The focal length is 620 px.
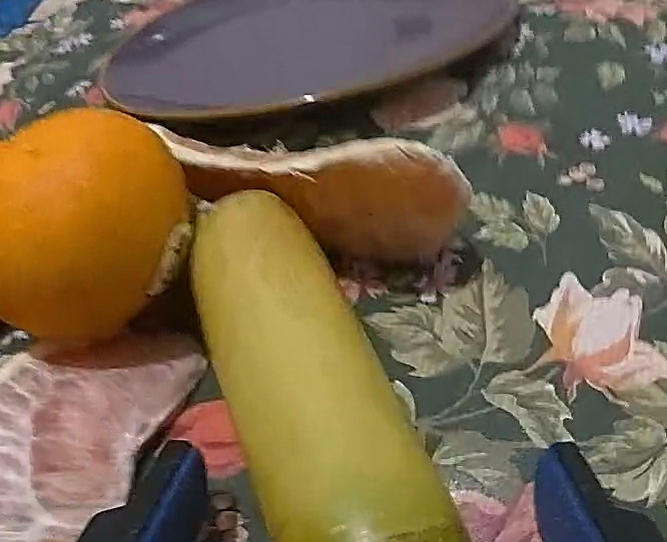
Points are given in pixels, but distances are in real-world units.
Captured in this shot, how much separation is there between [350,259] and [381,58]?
0.368ft

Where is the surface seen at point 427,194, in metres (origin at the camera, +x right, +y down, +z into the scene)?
(0.021, -0.018, 0.141)

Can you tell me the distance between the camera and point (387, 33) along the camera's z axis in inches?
10.46

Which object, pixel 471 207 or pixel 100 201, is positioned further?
pixel 471 207

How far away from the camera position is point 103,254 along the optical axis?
5.24 inches

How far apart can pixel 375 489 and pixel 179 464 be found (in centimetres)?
3.3

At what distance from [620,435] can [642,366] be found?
0.066 ft

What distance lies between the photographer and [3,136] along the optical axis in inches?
11.13

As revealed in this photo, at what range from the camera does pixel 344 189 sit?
146mm

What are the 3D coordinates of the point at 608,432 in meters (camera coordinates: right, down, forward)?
(0.059, 0.034, 0.121)

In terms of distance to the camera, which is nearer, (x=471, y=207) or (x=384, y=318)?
(x=384, y=318)

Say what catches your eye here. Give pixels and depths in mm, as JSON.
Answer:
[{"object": "pomelo wedge", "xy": [55, 442], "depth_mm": 127}, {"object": "greener stick", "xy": [325, 412], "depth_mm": 107}]

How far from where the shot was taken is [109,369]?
147 millimetres

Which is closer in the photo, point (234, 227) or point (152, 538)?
point (152, 538)

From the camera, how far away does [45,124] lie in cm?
14.6

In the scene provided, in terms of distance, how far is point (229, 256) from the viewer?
14.1 cm

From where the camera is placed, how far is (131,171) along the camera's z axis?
0.457 feet
